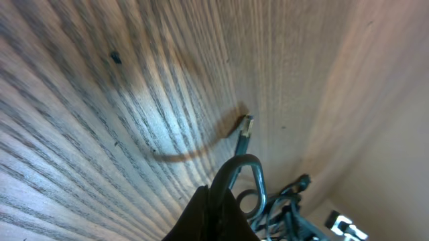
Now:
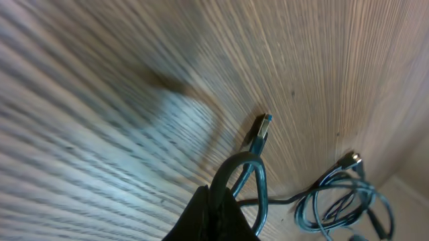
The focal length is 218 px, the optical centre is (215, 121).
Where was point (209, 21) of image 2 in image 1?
[258, 79]
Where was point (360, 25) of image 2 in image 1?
[331, 88]
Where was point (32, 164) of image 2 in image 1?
[128, 156]
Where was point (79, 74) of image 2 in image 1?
[184, 102]
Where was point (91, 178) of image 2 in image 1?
[152, 171]
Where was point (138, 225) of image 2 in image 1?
[156, 215]
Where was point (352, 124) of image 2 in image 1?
[310, 153]
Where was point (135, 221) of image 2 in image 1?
[156, 211]
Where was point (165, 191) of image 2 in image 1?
[185, 189]
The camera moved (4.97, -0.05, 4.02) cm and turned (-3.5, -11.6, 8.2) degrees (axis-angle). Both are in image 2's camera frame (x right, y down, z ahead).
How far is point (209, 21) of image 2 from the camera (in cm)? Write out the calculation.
Same point in image 1: (258, 79)
Lens distortion: small
With the camera's turn undone = (258, 79) rotated by (3.5, 11.6, -8.2) degrees = (299, 52)
Parallax in x = 299 − 209 = 90 px
Pixels from centre = 299 − 215 = 84 px
Depth = (focal length × move right − pixels from centre × move ahead) / parallax = (218 × 4.97 − 84 × 4.02) / 90 = (1083.46 − 337.68) / 90 = 745.78 / 90 = 8.3 cm
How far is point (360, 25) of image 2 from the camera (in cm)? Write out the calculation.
Same point in image 1: (331, 88)
Lens distortion: small
With the camera's turn undone = (331, 88) rotated by (3.5, 11.6, -8.2) degrees = (389, 46)
Parallax in x = 389 − 360 = 29 px
Pixels from centre = 389 − 215 = 174 px
Depth = (focal length × move right − pixels from centre × move ahead) / parallax = (218 × 4.97 − 174 × 4.02) / 29 = (1083.46 − 699.48) / 29 = 383.98 / 29 = 13.2 cm
